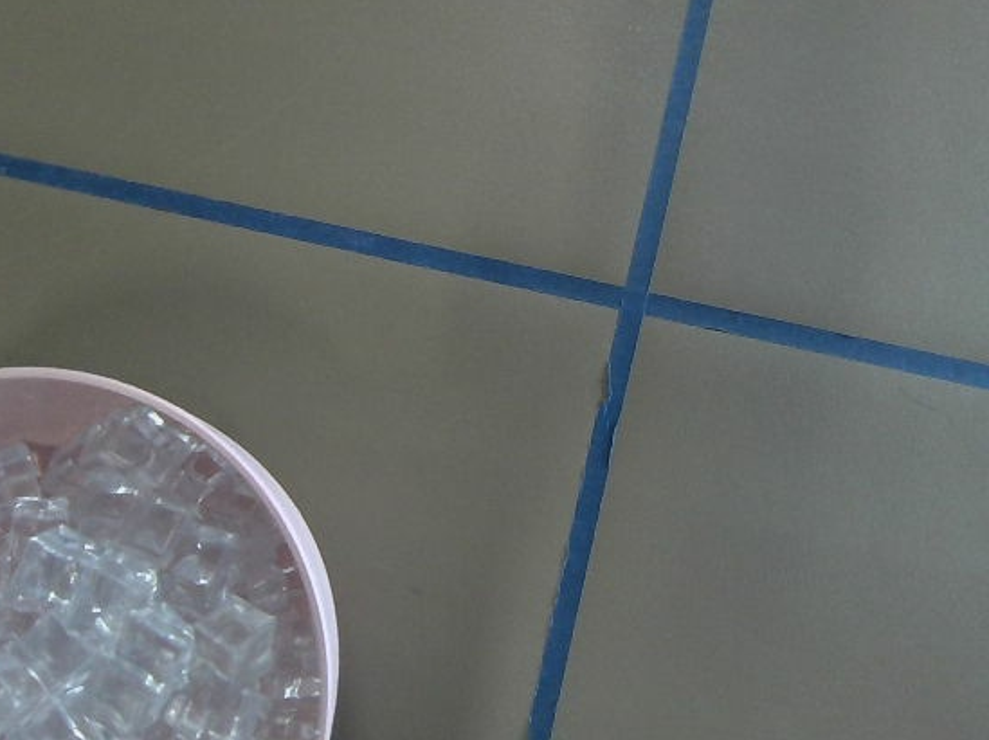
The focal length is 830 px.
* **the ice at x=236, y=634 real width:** 2.8 cm
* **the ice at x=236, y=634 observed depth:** 29.2 cm
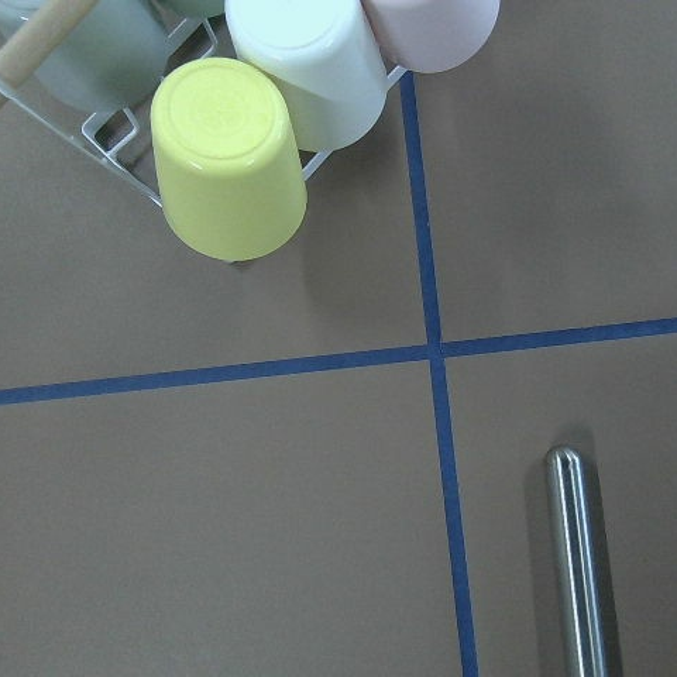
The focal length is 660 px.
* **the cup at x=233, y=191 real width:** 6.3 cm
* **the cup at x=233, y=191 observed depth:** 28.9 cm
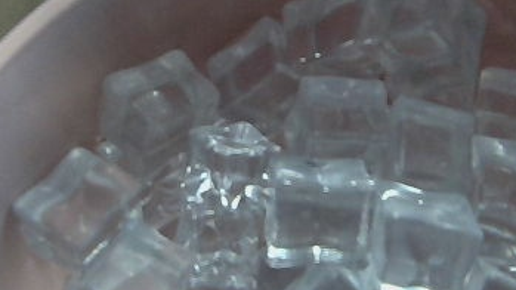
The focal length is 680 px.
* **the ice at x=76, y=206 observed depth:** 17.3 cm
